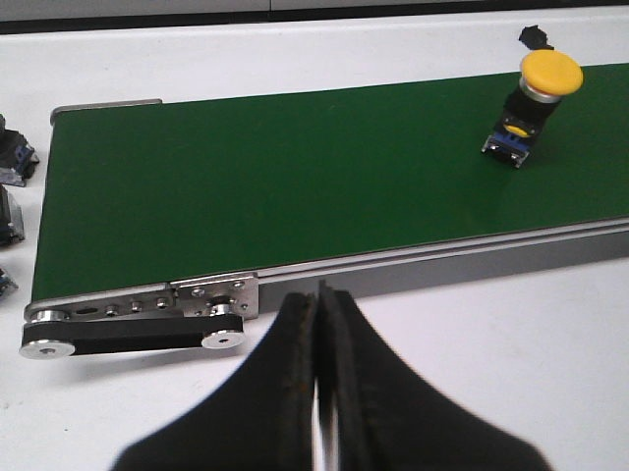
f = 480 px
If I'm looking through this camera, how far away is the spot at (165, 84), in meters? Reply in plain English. That's 0.473 m.
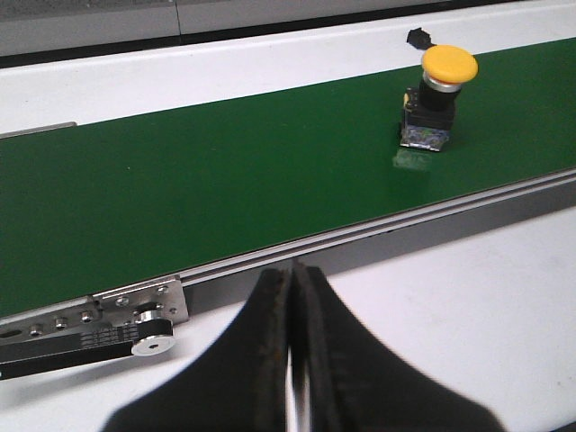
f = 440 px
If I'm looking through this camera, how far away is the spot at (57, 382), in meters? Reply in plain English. That's 0.302 m.
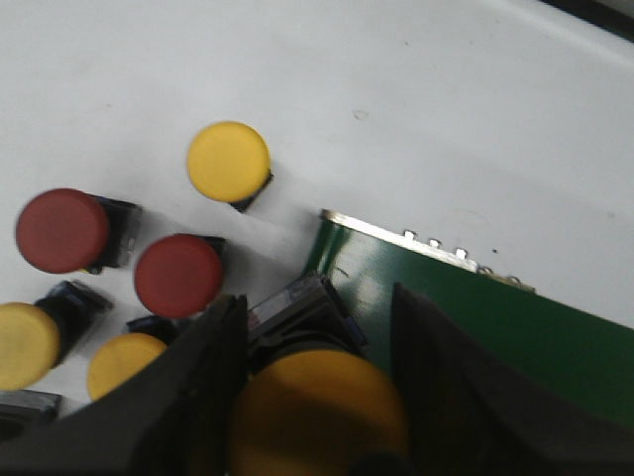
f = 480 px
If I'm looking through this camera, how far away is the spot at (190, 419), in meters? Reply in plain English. That's 0.079 m.
